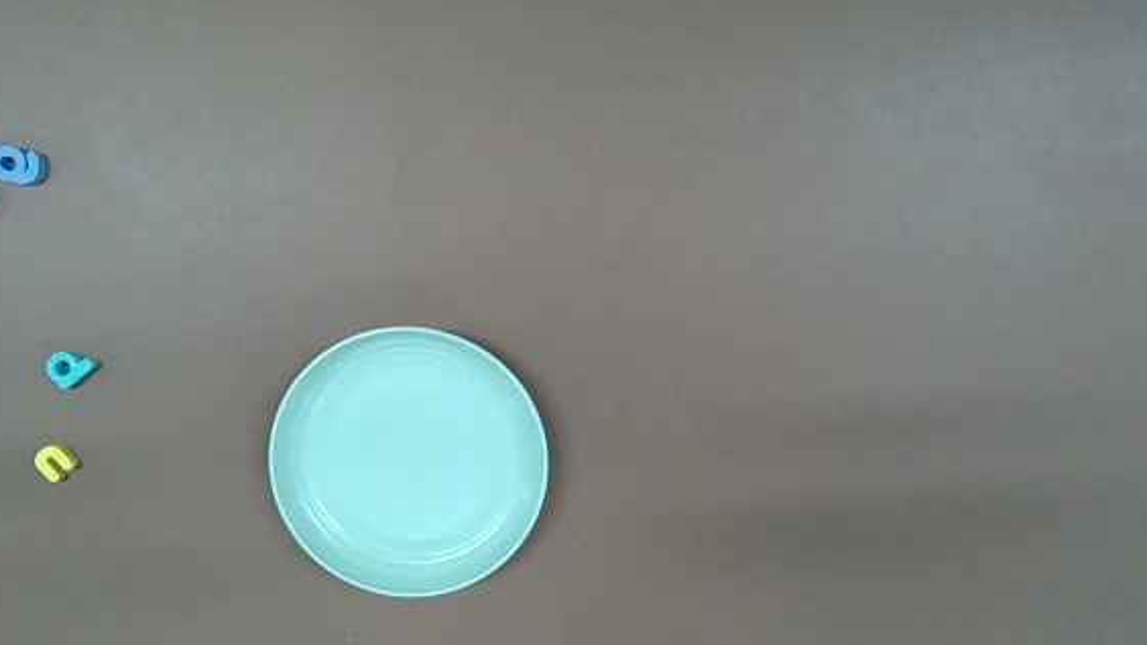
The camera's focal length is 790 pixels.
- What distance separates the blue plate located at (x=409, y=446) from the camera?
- About 22.8 in.
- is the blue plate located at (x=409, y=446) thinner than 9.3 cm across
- No.
